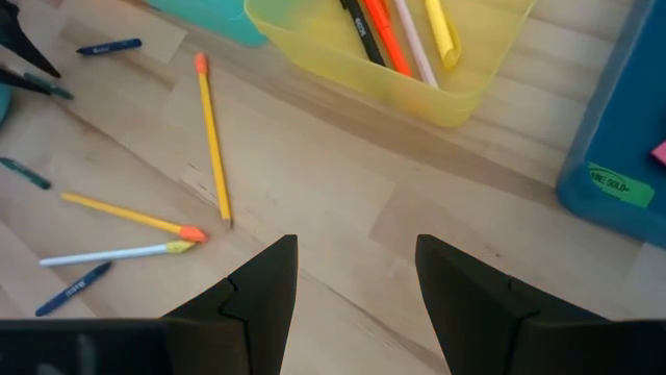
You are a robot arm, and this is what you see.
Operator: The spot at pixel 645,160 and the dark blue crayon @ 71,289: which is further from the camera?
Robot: dark blue crayon @ 71,289
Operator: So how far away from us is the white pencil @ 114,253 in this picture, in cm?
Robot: 30.5
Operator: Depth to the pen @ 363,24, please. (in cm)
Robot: 28.3
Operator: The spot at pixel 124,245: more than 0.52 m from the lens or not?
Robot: No
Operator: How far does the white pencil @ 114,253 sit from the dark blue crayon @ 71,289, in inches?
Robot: 2.2
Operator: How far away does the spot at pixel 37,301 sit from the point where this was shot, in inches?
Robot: 12.7
